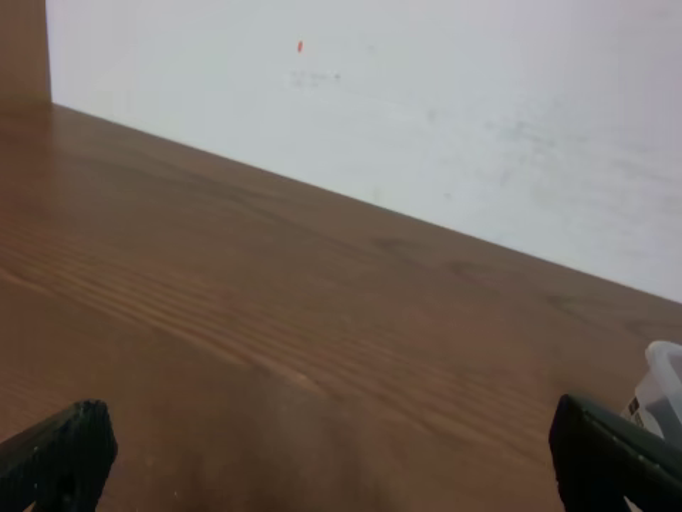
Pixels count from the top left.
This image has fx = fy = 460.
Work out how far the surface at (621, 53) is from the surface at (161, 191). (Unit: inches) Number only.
20.5
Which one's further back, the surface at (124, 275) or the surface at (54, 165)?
surface at (54, 165)
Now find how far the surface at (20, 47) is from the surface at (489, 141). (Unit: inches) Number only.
24.1
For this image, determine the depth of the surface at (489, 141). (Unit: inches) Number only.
22.2
